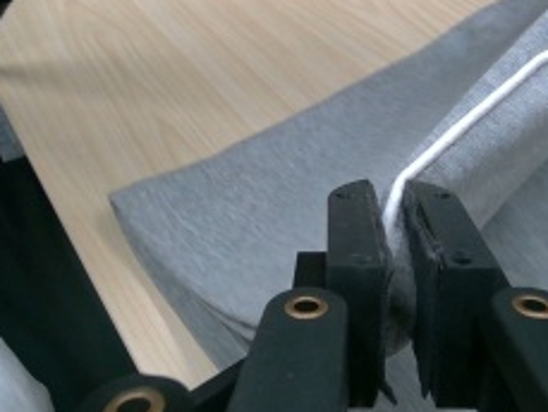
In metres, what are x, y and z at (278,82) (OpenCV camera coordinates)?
(0.004, -0.076, 0.319)

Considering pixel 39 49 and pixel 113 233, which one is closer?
pixel 113 233

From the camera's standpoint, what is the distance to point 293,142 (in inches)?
11.19

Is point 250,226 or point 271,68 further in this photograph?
point 271,68

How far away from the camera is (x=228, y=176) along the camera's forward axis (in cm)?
27.3

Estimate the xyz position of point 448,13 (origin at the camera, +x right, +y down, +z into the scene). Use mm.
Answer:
(125, -138, 355)

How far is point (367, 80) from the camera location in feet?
1.022

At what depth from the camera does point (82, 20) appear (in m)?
0.374

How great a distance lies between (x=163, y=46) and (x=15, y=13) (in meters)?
0.119

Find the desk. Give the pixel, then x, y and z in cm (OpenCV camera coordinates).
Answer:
(230, 10), at (-3.0, -13.9, 37.2)

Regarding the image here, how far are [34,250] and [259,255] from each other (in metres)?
0.153

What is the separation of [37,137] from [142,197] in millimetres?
80

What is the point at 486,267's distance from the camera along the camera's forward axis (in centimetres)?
7.4

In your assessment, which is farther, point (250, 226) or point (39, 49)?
point (39, 49)

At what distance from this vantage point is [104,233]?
259 millimetres

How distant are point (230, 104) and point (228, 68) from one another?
35mm

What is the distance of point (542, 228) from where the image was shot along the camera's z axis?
234 millimetres

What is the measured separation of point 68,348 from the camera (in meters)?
0.282
